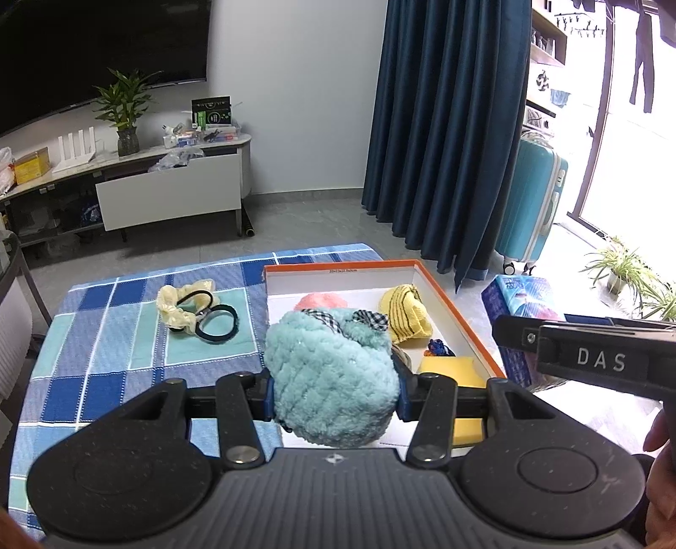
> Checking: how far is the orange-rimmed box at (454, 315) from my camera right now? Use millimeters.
Roughly 375 mm from the viewpoint.
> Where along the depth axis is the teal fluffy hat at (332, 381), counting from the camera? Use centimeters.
The depth is 9.8 cm.
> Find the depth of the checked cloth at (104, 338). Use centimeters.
Somewhere near 33.7 cm.
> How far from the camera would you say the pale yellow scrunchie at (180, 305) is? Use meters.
I'd say 0.381 m.
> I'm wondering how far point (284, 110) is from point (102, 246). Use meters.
It's about 1.168 m.
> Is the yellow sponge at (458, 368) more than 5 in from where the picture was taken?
yep
